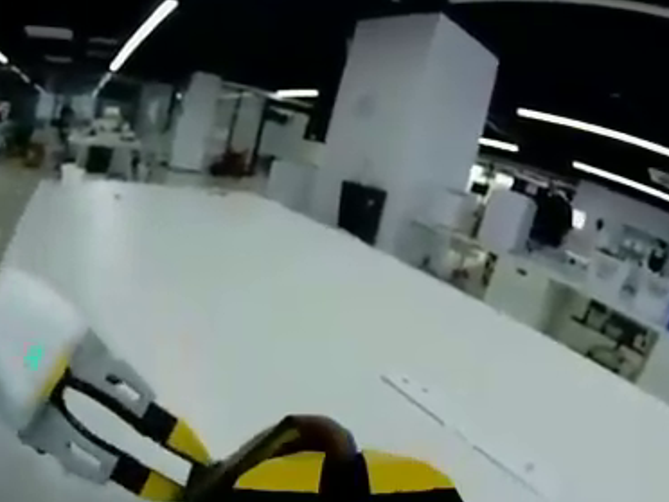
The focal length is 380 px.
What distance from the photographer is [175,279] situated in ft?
2.38

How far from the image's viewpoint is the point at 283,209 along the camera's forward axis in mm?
1783

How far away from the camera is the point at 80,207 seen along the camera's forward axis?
1.08 meters

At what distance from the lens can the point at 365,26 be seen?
10.505ft

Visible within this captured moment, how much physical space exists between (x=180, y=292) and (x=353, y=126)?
2.98 meters

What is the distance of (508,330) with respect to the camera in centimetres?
88.7

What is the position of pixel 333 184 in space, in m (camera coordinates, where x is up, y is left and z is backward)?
(0.616, 0.010, -3.496)

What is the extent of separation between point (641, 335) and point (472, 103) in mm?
3128

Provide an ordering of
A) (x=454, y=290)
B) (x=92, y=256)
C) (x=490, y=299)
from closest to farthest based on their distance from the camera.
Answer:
(x=92, y=256) < (x=454, y=290) < (x=490, y=299)

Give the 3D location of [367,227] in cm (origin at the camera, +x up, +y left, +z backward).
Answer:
(18.5, -26.0, -299.4)

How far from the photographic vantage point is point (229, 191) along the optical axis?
1.95 metres

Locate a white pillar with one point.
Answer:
[409, 121]

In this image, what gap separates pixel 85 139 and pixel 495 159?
6.61 meters

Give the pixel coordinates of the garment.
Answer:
(292, 439)

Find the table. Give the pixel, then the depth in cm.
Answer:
(249, 304), 70.0 cm

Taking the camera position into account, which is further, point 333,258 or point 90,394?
point 333,258

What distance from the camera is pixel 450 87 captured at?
2.98 metres

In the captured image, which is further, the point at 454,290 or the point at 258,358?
the point at 454,290

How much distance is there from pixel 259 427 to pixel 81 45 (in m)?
7.39

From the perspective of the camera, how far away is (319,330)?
0.67m
